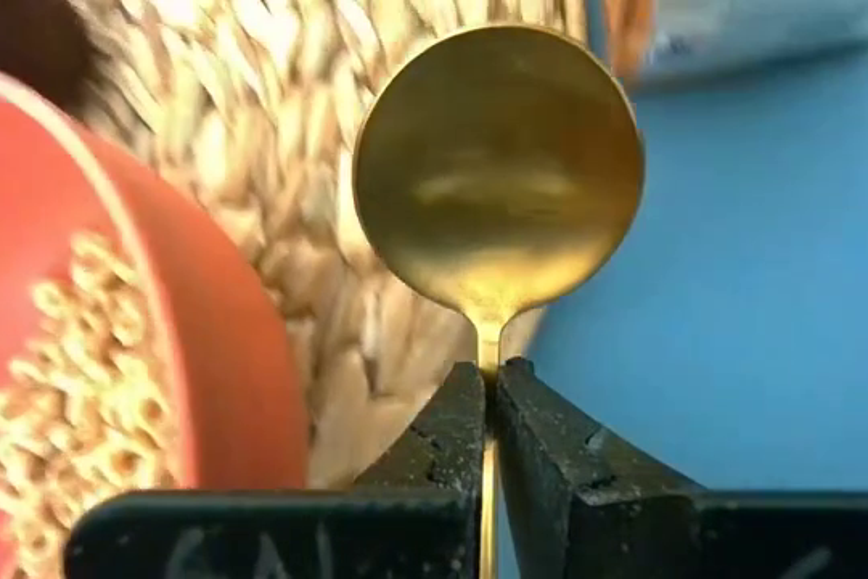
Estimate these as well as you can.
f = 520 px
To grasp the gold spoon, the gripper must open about 56 mm.
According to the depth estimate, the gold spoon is 104 mm from the camera.
